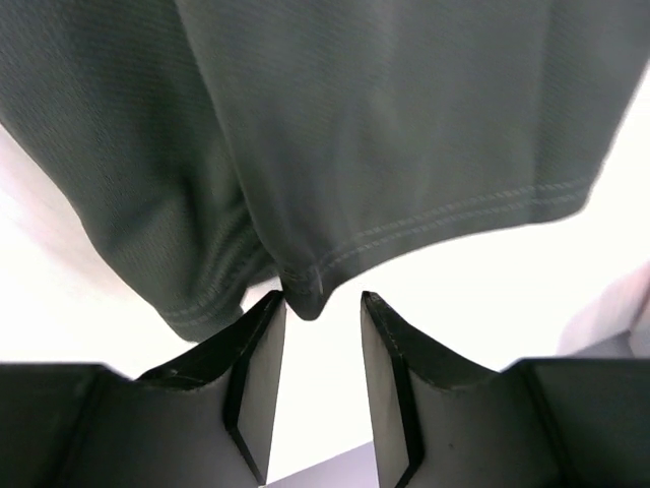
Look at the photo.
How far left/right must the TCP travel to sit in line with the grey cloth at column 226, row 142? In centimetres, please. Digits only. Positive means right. -2.6
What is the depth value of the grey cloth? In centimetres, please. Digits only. 11.0
